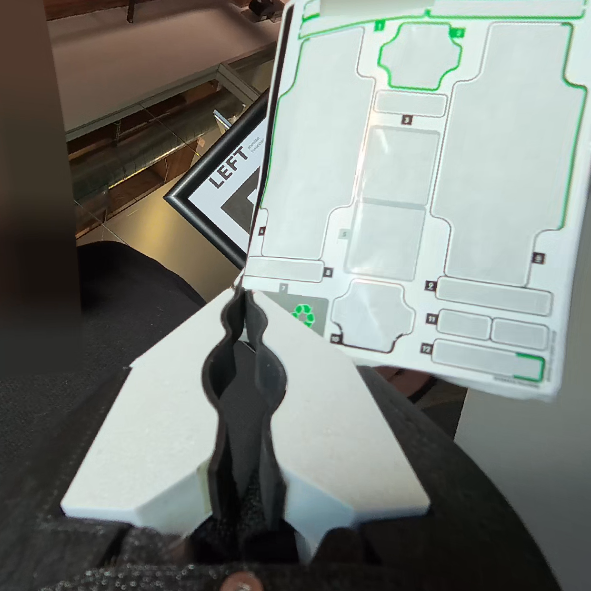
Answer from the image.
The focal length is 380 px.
1. Work out how far point (364, 302) is from the camera's viewpoint. Give it in cm. Return JSON.
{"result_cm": 13.9}
2. Work out how far point (131, 280) is from the camera's viewpoint. Give it in cm. Return JSON.
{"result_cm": 33.4}
3. Work out how far point (338, 365) is from the camera's viewpoint. Give it in cm. Return JSON.
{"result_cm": 9.7}
4. Work out how far point (475, 515) is from the camera's viewpoint. Give it in cm. Return JSON.
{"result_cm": 6.4}
5. Work out how far point (476, 308) is from the camera's viewpoint. Give it in cm. Return JSON.
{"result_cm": 13.1}
6. Work out how far point (576, 84) is from the camera's viewpoint. Give it in cm. Return JSON.
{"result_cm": 13.6}
